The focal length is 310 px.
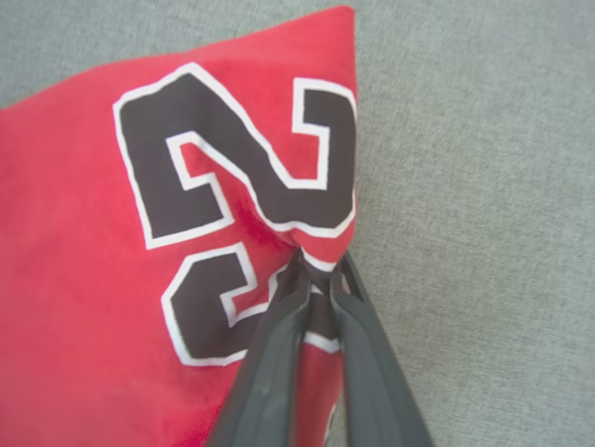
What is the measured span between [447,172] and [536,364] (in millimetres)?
100

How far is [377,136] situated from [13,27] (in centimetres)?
19.0

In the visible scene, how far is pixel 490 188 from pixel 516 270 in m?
0.040

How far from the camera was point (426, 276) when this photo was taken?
0.133m

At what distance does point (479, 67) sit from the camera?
0.142 metres

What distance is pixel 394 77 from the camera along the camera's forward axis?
0.144m

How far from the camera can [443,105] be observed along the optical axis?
0.140 meters

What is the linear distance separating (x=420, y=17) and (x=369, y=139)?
6.8 centimetres

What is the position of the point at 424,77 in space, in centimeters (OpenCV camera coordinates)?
(6.0, -6.9, 14.3)

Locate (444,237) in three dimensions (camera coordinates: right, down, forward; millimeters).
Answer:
(68, 6, 134)

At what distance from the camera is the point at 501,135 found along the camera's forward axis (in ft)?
0.447

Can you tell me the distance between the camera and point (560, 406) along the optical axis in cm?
12.4

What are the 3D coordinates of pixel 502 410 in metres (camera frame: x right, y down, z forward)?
(0.097, 0.089, 0.127)

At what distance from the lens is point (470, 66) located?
14.2 centimetres

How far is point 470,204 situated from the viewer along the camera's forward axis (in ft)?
0.439

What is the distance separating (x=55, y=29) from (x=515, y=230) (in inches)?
9.56

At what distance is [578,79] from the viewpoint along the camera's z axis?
5.41 inches

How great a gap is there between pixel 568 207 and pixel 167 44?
206mm
